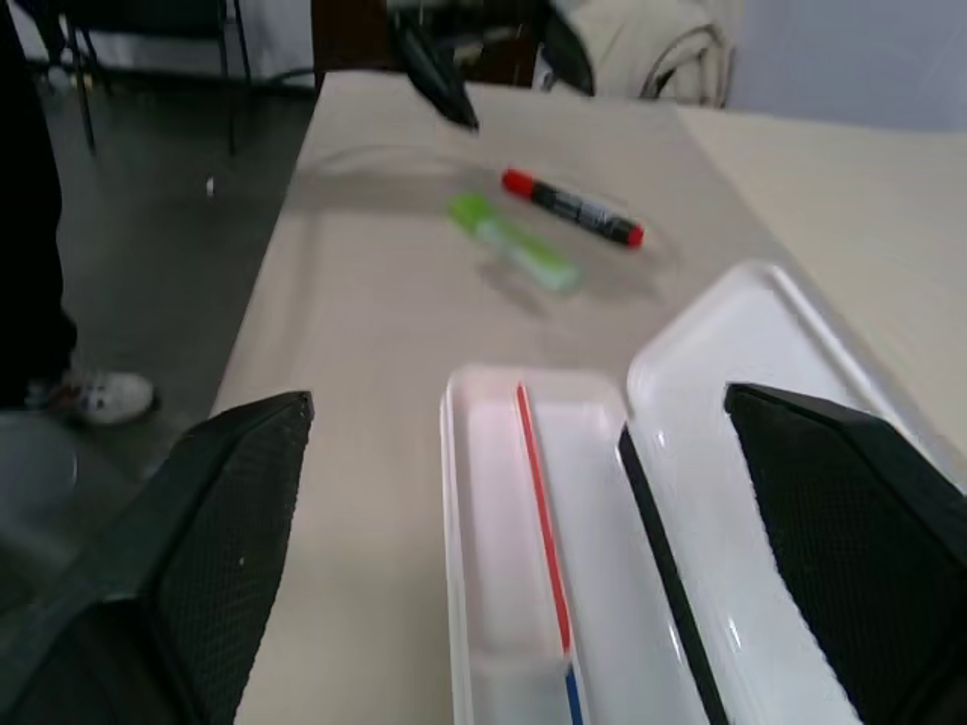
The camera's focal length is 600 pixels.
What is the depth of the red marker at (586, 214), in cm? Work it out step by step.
True size ~ 12.5 cm
Opposite edges: (503, 175), (641, 240)
Size in the image = sqrt((641 - 503)**2 + (240 - 175)**2) = 153 px
Depth = focal length * true size / size in the image = 600 * 12.5 / 153 = 49.0 cm
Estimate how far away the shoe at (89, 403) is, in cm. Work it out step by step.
True size ~ 9.2 cm
Opposite edges: (89, 423), (91, 372)
Size in the image = sqrt((91 - 89)**2 + (423 - 372)**2) = 51 px
Depth = focal length * true size / size in the image = 600 * 9.2 / 51 = 108.2 cm
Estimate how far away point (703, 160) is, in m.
0.620
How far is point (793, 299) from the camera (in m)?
0.251
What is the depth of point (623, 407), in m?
0.316
